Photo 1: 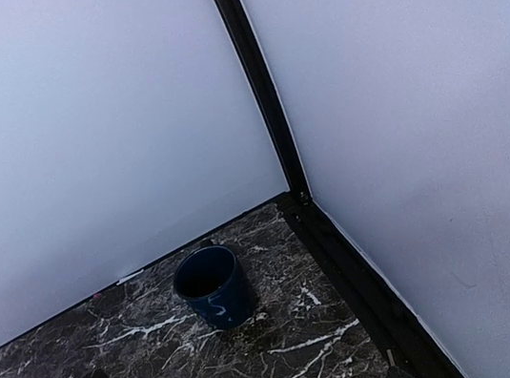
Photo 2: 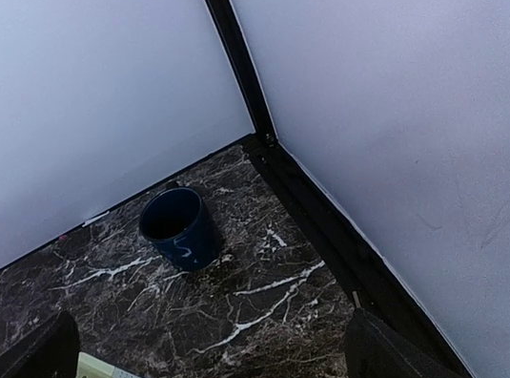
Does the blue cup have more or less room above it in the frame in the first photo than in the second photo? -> more
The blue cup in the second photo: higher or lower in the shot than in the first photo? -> higher
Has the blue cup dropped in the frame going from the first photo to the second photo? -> no
